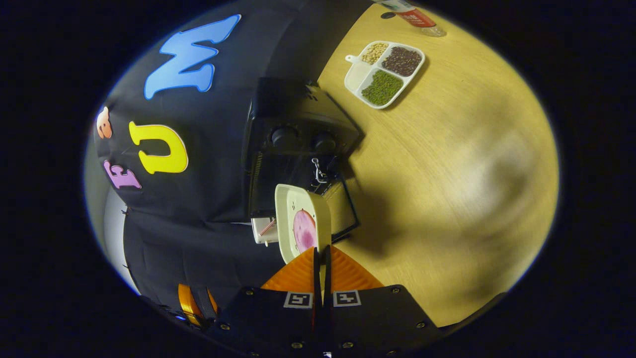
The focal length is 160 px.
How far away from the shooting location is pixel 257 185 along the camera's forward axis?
0.948ft

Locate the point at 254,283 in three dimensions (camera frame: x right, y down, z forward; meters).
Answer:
(-0.507, 0.901, 0.948)

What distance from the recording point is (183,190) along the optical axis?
1.816 ft

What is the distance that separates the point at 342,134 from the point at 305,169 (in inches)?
4.01

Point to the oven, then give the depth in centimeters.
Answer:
[293,144], 22.3 centimeters

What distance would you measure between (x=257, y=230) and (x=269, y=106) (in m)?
0.493

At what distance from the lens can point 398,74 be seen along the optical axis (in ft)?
0.539

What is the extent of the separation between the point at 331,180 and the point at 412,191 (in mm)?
156

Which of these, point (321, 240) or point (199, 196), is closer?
point (321, 240)

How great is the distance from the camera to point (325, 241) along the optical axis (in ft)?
0.440

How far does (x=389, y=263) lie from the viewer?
8.61 inches

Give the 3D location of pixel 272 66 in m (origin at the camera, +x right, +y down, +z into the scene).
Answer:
(-0.136, -0.387, 0.332)

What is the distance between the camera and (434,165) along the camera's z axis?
0.527 ft

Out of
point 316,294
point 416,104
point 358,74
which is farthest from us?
point 358,74

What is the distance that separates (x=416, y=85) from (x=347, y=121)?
0.142 m

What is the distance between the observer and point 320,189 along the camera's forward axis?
0.335 m

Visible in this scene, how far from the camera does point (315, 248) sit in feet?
0.435

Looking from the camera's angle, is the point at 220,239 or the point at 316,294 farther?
the point at 220,239

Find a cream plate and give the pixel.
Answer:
(298, 203)
